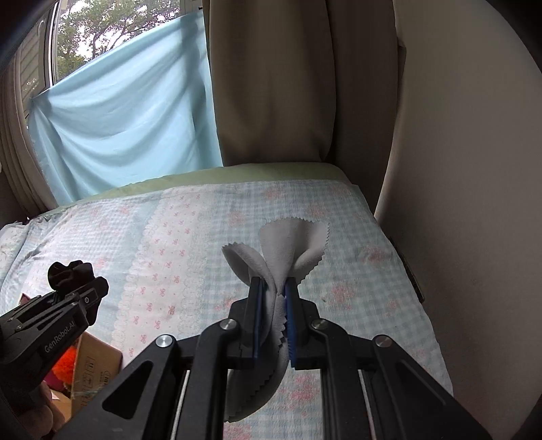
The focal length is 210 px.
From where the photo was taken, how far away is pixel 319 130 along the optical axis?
1.852ft

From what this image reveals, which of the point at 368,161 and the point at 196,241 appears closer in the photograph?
the point at 196,241

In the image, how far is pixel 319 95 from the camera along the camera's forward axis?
48.8 centimetres

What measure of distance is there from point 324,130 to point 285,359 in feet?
2.050

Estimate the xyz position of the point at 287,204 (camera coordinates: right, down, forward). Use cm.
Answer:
(3.6, -6.2, 47.5)

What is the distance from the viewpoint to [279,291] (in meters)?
0.110

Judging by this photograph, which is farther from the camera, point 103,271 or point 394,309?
point 103,271

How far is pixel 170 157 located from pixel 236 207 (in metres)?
0.591

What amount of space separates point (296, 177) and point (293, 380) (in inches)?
19.42

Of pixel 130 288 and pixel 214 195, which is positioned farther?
pixel 214 195

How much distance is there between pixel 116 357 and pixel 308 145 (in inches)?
28.24

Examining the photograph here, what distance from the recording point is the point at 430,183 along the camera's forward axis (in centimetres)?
40.5

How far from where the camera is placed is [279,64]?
427 mm

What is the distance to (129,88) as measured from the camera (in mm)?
565

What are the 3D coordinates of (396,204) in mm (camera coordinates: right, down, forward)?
(402, -89, 580)

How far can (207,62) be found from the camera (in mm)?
571

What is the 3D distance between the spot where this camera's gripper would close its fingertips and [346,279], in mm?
237

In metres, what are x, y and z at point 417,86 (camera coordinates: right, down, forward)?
(0.387, -0.387, 0.345)

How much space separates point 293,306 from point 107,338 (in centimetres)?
38.5

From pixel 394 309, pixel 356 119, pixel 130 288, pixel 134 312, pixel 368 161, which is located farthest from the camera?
pixel 368 161

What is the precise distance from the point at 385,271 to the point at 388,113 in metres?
0.481

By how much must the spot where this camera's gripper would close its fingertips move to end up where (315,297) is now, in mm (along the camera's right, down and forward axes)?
(68, 65, 181)

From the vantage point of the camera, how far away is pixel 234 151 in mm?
665

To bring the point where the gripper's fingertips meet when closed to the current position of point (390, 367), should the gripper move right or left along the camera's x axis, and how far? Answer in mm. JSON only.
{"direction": "right", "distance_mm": 37}

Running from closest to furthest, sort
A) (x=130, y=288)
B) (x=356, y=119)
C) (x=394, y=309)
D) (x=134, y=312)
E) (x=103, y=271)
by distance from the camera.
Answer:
(x=394, y=309)
(x=134, y=312)
(x=130, y=288)
(x=103, y=271)
(x=356, y=119)

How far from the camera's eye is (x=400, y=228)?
56.9cm

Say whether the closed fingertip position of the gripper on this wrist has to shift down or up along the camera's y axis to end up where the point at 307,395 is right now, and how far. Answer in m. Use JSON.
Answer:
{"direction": "down", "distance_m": 0.172}
